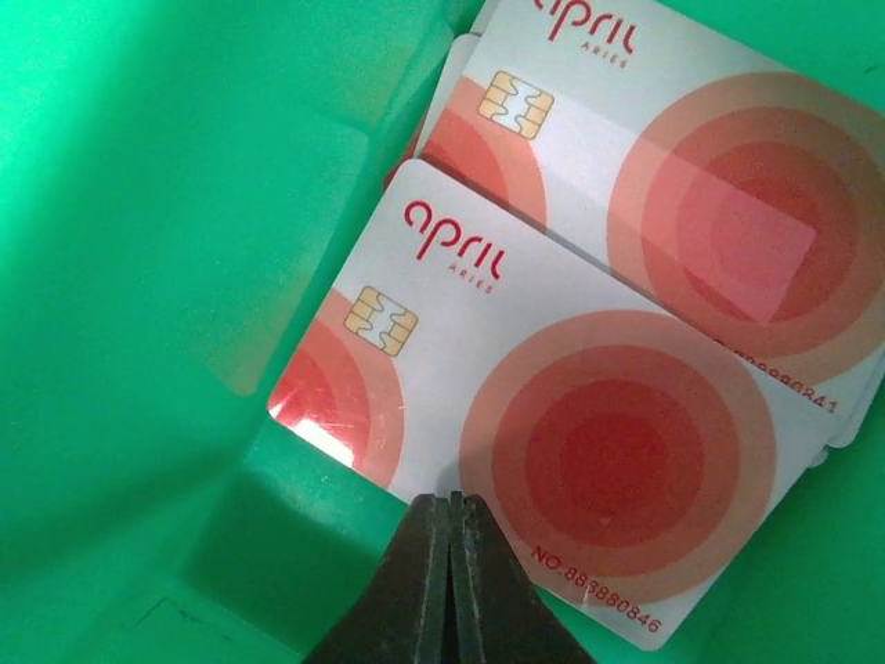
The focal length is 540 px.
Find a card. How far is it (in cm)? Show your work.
Location: (472, 360)
Endpoints: (334, 282), (747, 537)
Span in the image = √((747 - 334)² + (537 - 282)²) = 485 px
True span ≈ 8.4 cm
Distance = focal length × true span / span in the image = 540 × 8.4 / 485 = 9.4 cm
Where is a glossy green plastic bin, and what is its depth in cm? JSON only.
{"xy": [161, 280], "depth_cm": 6.0}
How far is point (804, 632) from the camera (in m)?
0.084
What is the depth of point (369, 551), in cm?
10.5
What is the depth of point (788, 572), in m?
0.092
